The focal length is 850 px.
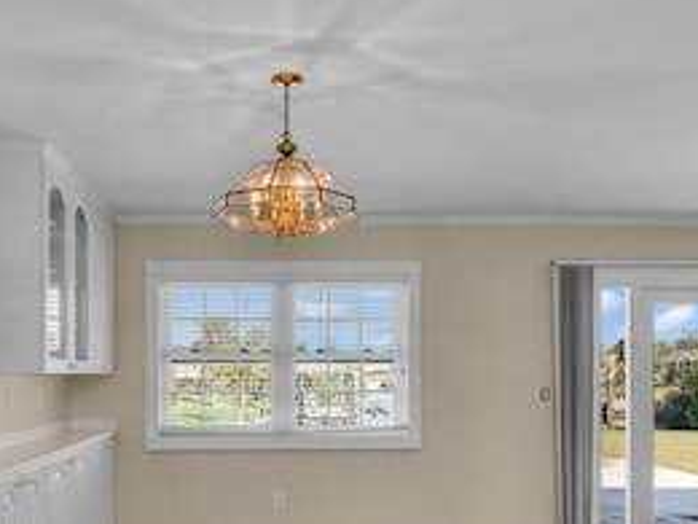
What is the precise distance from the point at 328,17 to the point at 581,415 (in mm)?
4104

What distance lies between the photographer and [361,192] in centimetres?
536

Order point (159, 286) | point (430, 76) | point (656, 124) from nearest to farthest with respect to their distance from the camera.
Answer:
point (430, 76), point (656, 124), point (159, 286)

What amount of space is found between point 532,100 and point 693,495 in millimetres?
3894

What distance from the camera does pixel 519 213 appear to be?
242 inches

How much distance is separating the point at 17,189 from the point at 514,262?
3.53 m

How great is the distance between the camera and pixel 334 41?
2930mm

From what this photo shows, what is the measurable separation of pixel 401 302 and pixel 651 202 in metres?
1.77

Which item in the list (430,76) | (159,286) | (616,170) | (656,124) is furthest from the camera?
(159,286)

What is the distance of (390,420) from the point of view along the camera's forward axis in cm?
611

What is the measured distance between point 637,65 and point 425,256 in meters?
3.03

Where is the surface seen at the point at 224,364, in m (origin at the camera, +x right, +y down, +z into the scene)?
(-0.91, 0.74, 6.06)

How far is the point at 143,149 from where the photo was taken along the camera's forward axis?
4276 millimetres

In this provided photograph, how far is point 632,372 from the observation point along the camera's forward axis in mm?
6189

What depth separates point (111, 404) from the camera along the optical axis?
5842 millimetres

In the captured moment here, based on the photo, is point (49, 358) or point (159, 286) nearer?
point (49, 358)

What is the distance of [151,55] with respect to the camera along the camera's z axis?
3.02 metres

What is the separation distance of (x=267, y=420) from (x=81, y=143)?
261 centimetres

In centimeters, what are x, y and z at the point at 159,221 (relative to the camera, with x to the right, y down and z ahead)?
(-136, -27, 604)

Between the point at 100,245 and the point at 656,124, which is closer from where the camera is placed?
the point at 656,124

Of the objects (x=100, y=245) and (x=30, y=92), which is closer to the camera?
(x=30, y=92)

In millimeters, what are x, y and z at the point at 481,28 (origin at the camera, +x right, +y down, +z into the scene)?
(418, -739, 2878)

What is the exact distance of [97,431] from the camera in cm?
522
